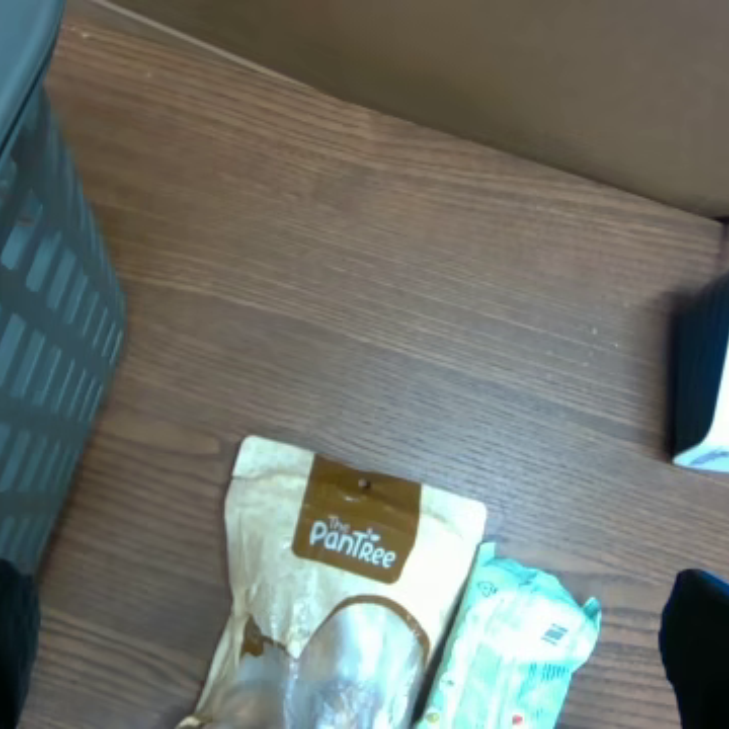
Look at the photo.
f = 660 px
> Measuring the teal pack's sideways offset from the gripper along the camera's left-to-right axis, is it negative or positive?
Positive.
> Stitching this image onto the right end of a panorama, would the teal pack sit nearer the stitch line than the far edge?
No.
